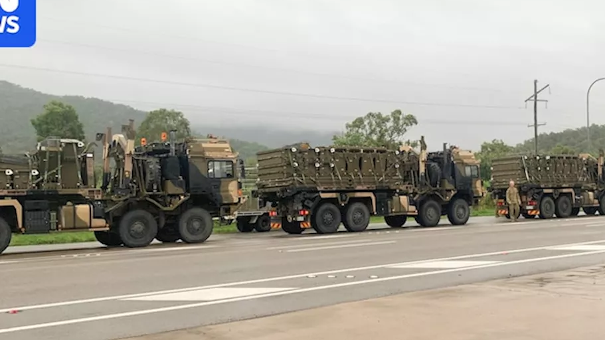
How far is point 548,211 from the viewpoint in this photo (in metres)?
31.4

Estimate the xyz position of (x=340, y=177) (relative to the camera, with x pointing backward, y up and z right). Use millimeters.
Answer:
(-24435, -265, 1312)

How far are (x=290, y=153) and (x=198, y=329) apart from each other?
55.1 ft

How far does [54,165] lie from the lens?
19.0m

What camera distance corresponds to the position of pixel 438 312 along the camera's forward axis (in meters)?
7.87

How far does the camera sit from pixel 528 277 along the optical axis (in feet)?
34.7

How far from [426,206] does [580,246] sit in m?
11.3

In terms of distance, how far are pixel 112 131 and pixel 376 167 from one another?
30.6 feet

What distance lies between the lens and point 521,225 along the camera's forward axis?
24991mm

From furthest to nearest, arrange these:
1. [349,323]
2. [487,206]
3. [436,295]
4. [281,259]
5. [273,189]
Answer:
[487,206]
[273,189]
[281,259]
[436,295]
[349,323]

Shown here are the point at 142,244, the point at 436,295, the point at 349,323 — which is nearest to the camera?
the point at 349,323

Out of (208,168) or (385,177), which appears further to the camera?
(385,177)

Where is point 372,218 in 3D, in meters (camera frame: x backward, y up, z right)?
(-34.67, -2.37, 3.43)

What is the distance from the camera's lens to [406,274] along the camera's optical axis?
11.4 metres

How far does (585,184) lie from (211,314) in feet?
94.8

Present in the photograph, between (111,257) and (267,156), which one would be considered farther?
(267,156)

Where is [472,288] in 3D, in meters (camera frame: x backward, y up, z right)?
(-9.58, -1.63, 2.33)

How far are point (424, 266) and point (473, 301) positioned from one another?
3974mm

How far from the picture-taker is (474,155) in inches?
1110

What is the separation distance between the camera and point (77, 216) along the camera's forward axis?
62.0ft

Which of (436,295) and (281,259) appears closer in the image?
(436,295)

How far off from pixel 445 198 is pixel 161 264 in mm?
15533

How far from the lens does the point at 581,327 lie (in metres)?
6.88
